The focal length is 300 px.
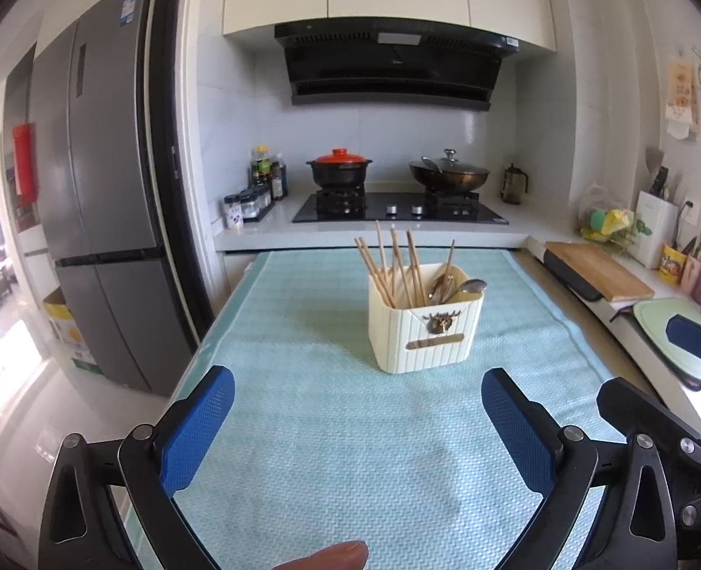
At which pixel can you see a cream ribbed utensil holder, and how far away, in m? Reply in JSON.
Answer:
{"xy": [424, 332], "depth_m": 0.418}

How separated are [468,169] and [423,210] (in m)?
0.235

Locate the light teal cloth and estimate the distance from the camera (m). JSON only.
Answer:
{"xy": [340, 438], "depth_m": 0.356}

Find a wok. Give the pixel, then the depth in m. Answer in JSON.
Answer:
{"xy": [448, 174], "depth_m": 0.941}

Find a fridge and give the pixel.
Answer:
(100,217)

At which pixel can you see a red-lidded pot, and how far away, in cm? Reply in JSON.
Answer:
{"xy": [340, 172], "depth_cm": 101.6}

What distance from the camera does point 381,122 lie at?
1.219 m

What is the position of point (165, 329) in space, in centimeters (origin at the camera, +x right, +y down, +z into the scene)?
(-73.6, 17.7, 100.2)

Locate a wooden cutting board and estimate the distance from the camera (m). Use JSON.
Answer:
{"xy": [598, 270], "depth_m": 0.571}

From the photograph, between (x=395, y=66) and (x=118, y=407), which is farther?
(x=118, y=407)

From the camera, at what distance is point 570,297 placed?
0.621 metres

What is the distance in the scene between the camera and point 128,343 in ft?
3.509

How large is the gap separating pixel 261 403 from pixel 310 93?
3.950 ft

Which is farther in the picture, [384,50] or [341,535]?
[384,50]

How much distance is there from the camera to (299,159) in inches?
51.44

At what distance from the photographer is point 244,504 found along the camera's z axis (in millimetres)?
261

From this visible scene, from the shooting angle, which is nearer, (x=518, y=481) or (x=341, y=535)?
(x=341, y=535)

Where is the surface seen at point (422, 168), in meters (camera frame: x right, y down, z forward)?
(0.259, -0.422, 0.997)

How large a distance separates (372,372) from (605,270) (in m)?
0.677

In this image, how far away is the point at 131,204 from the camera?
2.502 ft

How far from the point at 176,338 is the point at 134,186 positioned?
60.1 cm

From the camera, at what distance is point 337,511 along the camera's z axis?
26.2 centimetres

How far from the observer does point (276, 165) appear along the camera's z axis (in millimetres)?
1222
